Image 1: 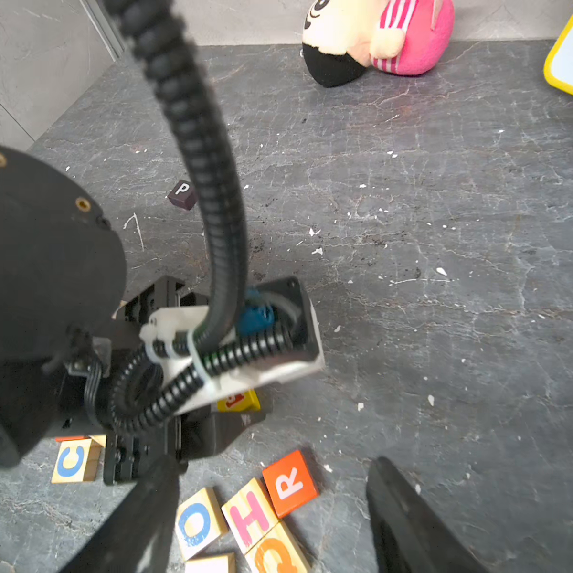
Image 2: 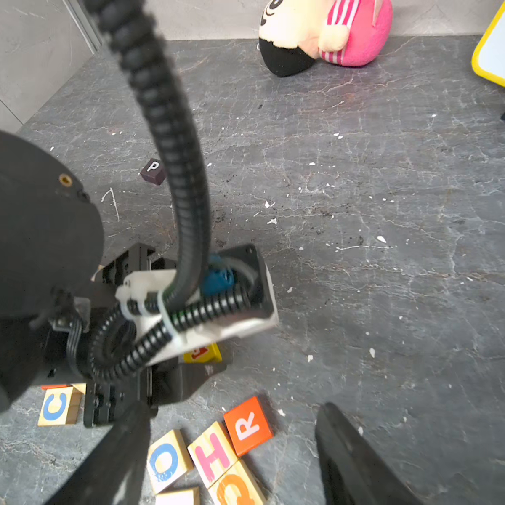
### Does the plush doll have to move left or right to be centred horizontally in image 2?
left

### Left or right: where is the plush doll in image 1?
right

